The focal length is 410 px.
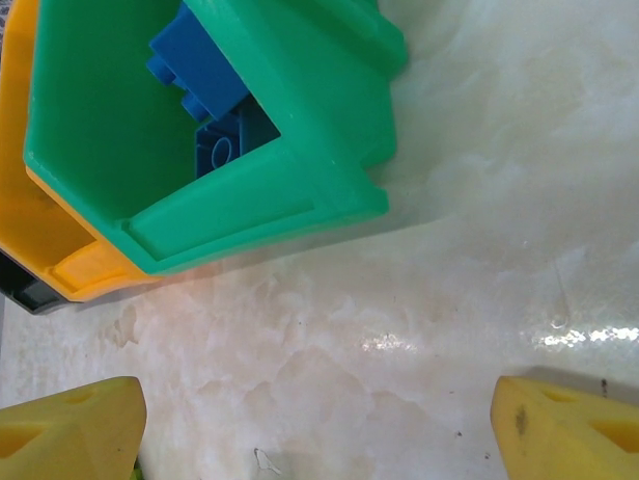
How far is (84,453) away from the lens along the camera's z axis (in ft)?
0.230

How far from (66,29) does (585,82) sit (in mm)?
182

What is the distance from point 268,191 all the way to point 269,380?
88 millimetres

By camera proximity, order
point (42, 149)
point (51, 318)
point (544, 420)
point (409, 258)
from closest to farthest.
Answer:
point (544, 420), point (409, 258), point (42, 149), point (51, 318)

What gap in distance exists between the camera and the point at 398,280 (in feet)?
0.414

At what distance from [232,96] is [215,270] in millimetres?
91

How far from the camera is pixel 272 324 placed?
167 mm

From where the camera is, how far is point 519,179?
0.104 m

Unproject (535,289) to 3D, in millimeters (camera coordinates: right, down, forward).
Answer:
(52, 12, 98)

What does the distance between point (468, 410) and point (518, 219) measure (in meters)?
0.051

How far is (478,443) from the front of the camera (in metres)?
0.104

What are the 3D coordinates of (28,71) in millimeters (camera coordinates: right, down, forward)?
(-186, -108, 258)

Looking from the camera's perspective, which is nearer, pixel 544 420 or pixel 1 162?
pixel 544 420

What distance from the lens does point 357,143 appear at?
0.113 meters

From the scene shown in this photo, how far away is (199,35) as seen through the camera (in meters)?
0.129

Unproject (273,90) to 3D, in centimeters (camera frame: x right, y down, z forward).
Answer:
(-1.0, -3.1, 8.5)

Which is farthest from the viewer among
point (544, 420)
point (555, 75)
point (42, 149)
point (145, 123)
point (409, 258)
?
point (145, 123)

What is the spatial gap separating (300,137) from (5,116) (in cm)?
24.8

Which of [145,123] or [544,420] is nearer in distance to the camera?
[544,420]

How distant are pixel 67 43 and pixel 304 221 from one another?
0.130m

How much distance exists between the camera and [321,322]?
14.8 centimetres

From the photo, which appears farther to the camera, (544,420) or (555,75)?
(555,75)

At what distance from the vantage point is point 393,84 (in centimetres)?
13.5
